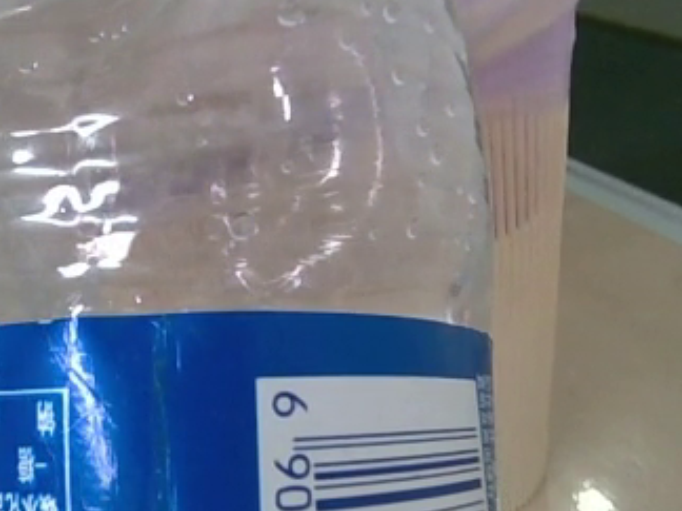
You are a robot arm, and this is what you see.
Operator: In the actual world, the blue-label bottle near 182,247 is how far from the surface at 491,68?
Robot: 276mm.
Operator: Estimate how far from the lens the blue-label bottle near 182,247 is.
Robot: 61mm.
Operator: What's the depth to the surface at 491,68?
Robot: 320mm.
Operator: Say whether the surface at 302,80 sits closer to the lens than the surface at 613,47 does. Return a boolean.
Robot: True
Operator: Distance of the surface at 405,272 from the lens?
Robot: 67mm.
